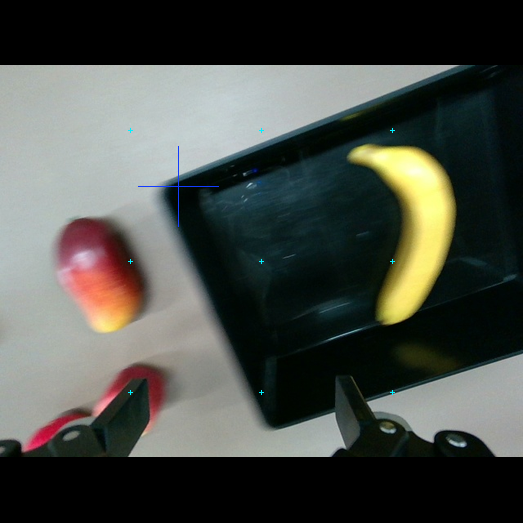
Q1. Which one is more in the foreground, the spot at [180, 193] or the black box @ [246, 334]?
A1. The spot at [180, 193]

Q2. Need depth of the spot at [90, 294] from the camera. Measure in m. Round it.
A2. About 0.30m

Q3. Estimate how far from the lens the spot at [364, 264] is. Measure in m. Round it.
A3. About 0.35m

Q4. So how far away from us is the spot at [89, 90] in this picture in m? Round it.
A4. About 0.30m

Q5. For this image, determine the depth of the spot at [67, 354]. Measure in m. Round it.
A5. About 0.38m

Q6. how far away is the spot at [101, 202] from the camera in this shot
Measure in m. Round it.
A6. About 0.33m

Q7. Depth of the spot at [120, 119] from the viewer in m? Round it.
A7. About 0.31m

